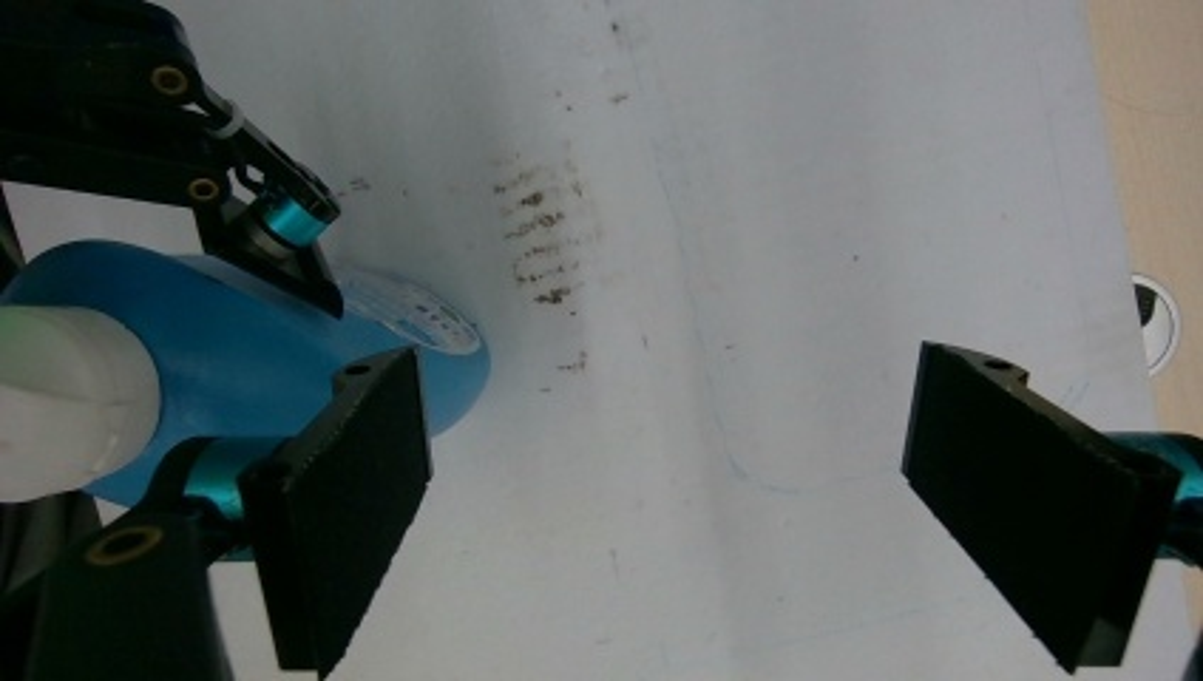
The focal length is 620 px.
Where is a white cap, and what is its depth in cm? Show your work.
Position in the image: (78, 364)
Endpoints: (80, 310), (80, 486)
Span in pixels = 486 - 310 = 176 px
Actual span ≈ 3.4 cm
Depth = focal length × actual span / span in pixels = 620 × 3.4 / 176 = 12.0 cm
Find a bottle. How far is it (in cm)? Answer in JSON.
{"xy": [248, 350], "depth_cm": 14.5}
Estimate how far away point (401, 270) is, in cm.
28.8
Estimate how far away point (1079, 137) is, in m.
0.280
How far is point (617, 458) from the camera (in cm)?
29.3
